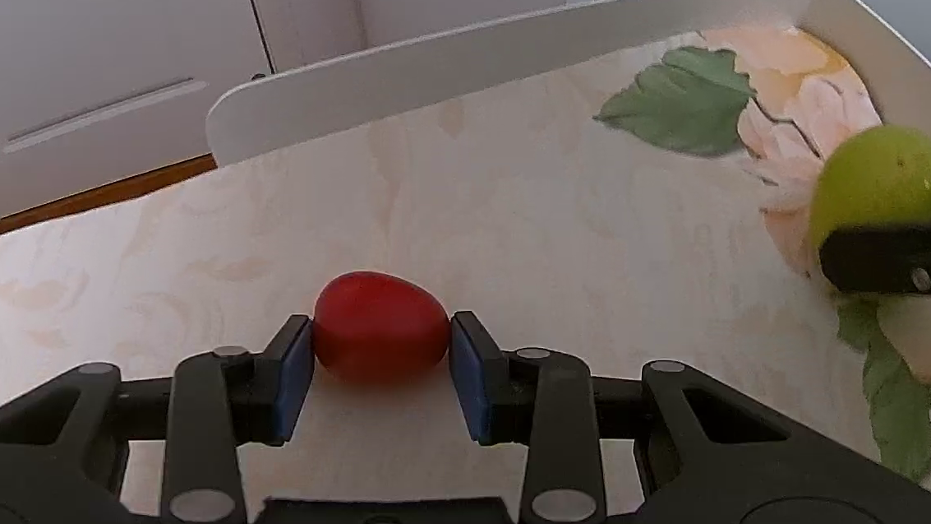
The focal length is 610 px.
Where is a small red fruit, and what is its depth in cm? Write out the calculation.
Pixel: (380, 331)
Opposite edges: (381, 273), (381, 383)
Apparent size = 383 - 273 = 110 px
Physical size ≈ 2.7 cm
Distance = focal length × physical size / apparent size = 610 × 2.7 / 110 = 15.0 cm
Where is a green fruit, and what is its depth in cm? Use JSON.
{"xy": [887, 174], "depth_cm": 12.7}
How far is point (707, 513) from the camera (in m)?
0.054
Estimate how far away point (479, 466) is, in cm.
14.3
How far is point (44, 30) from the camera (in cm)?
98.8
